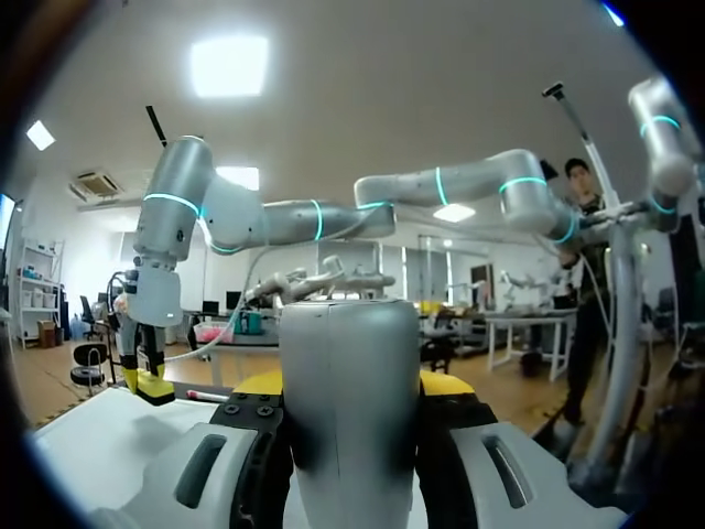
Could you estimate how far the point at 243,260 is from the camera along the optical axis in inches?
161.81

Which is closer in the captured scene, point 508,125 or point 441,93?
point 441,93

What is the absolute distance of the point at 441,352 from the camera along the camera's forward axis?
2.15 metres

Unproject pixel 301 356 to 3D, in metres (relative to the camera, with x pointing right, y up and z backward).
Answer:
(-0.018, -0.027, -0.070)

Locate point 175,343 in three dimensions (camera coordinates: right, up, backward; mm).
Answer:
(-3633, -1411, -3454)

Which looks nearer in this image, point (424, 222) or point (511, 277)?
point (511, 277)

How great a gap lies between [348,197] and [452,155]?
5.762 ft

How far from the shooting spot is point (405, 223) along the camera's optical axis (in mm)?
4577

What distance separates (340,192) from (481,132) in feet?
7.15

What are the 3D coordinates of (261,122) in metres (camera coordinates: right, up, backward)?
(-0.938, 1.459, -1.794)

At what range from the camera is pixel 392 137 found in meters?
2.14

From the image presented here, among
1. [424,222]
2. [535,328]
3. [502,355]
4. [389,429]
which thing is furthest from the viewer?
[424,222]

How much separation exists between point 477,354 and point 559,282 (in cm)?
193.4

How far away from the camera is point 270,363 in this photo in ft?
9.42

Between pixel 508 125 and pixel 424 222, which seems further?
pixel 424 222

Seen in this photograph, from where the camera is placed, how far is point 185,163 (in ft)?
0.82

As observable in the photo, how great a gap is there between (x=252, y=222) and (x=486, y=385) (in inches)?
110.89

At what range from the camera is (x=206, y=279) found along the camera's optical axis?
12.178ft

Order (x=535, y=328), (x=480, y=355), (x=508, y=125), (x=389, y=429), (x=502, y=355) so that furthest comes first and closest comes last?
(x=480, y=355), (x=502, y=355), (x=535, y=328), (x=508, y=125), (x=389, y=429)

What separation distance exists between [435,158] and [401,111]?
0.89 m

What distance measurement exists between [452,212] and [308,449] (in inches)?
171.96

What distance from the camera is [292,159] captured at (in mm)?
2485

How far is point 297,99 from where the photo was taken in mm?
1573
